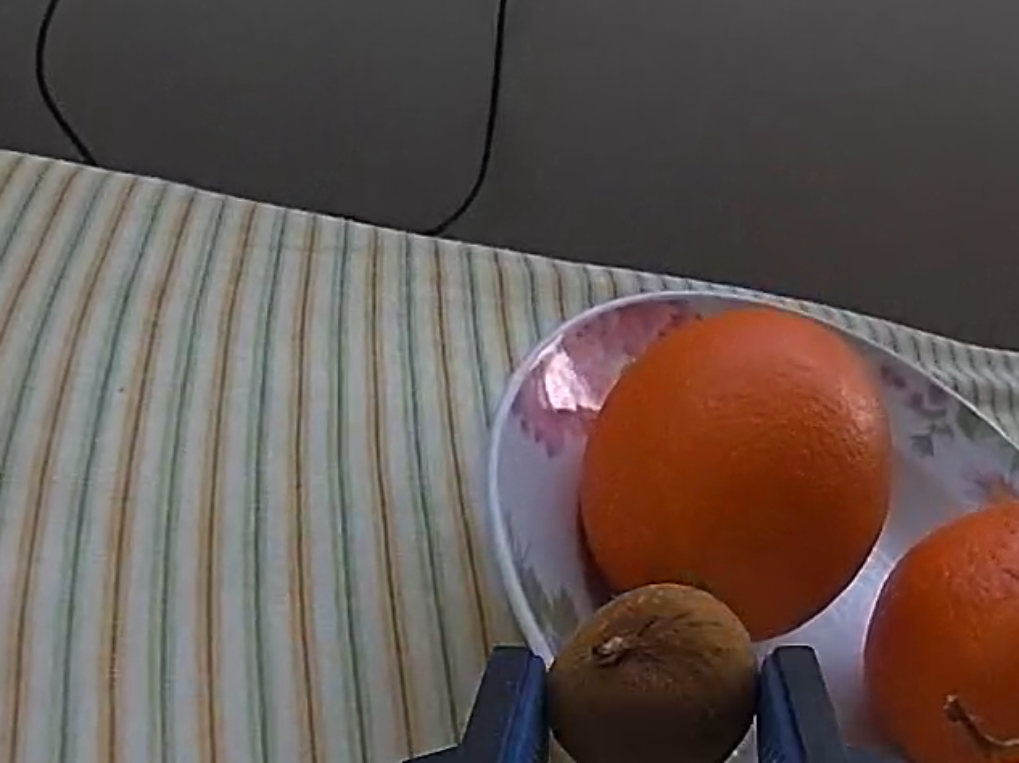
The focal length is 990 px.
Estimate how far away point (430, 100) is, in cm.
47.9
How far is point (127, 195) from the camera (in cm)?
25.0
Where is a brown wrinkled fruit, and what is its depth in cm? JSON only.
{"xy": [651, 683], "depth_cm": 11.2}
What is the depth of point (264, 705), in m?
0.169
